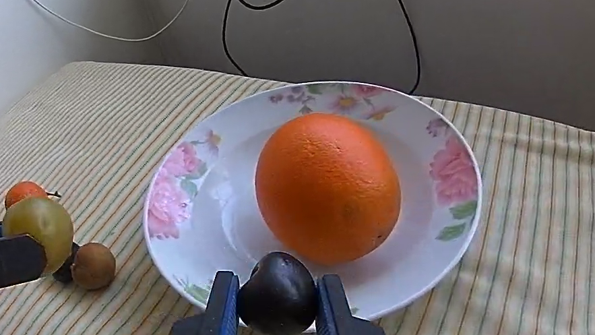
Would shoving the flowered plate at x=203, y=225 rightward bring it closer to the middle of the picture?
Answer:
Yes.
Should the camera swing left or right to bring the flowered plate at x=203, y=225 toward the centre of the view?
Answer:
Left.
